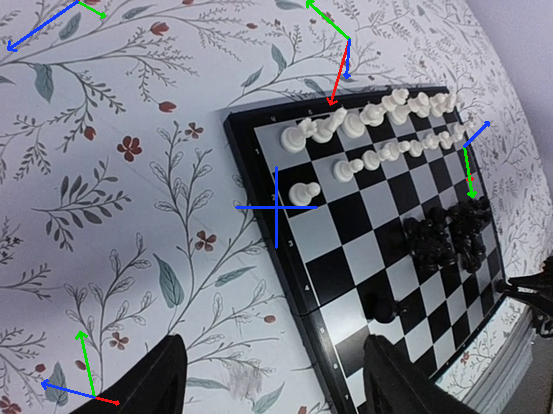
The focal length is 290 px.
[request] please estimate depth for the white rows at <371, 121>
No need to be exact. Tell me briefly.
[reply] Depth: 0.23 metres.
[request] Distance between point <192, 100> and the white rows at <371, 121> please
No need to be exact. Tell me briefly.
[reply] About 0.14 metres.
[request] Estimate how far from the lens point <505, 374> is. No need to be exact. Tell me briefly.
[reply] About 0.30 metres from the camera.
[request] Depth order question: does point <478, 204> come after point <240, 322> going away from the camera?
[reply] yes
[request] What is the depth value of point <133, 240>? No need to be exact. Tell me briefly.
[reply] The camera is 0.17 metres from point <133, 240>.
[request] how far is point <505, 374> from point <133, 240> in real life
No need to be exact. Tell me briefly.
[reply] Around 0.51 metres, point to point.
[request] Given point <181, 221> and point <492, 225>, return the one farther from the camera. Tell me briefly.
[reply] Point <492, 225>, it's more distant.
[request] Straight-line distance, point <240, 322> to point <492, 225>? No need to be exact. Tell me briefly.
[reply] It comes to 0.31 metres.
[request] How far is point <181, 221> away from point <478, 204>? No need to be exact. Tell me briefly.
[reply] It's about 0.27 metres.
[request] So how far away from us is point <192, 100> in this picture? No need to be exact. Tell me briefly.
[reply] About 0.20 metres.
